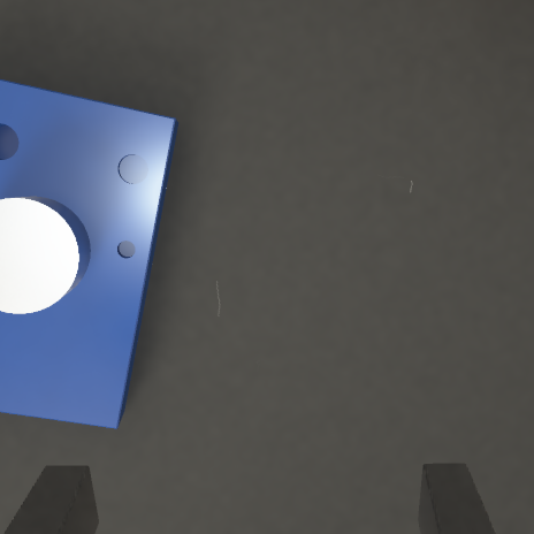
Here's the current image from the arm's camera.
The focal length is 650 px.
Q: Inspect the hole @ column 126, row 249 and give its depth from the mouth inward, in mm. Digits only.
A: 4
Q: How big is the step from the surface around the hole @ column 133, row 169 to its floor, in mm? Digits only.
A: 3
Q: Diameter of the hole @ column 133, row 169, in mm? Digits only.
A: 10
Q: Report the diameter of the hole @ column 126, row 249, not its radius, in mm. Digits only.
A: 6
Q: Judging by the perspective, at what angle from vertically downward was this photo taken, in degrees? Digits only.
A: 9
